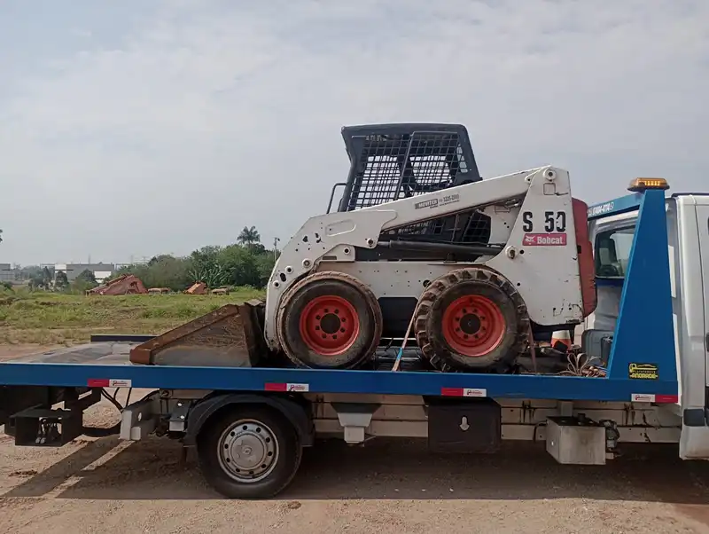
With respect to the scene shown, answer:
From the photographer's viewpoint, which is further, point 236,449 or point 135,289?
point 135,289

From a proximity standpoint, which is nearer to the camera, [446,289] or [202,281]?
[446,289]

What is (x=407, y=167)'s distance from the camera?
244 inches

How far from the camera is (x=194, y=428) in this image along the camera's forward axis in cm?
534

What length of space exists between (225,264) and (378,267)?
6821 cm

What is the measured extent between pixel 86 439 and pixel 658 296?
6.16 m

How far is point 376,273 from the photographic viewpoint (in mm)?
5719

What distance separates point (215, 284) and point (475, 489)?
214ft

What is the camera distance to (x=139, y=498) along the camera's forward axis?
5.39 metres

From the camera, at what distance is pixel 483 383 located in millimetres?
5105

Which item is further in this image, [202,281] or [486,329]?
[202,281]

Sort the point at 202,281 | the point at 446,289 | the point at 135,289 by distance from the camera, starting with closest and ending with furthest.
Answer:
1. the point at 446,289
2. the point at 135,289
3. the point at 202,281

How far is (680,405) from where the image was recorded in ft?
16.8

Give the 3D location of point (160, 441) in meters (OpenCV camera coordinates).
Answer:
(-2.19, 1.97, 7.10)

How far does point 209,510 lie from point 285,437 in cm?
83

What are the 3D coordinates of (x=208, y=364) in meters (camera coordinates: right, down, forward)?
(-1.27, 0.85, 5.49)

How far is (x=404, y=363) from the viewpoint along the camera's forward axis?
6.02m

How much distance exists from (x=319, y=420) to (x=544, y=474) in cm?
226

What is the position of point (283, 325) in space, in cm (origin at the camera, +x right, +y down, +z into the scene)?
(-62, 50, 543)

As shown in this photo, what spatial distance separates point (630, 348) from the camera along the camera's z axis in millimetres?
5066

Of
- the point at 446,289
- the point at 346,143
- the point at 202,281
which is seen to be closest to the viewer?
the point at 446,289

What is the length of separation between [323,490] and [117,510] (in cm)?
172

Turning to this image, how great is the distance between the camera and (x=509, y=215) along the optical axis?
18.7ft
